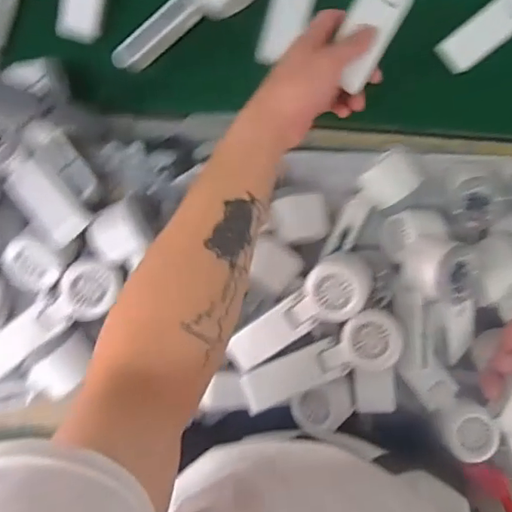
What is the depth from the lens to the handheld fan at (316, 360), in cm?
53.7
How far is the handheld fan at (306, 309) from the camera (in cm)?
54.1
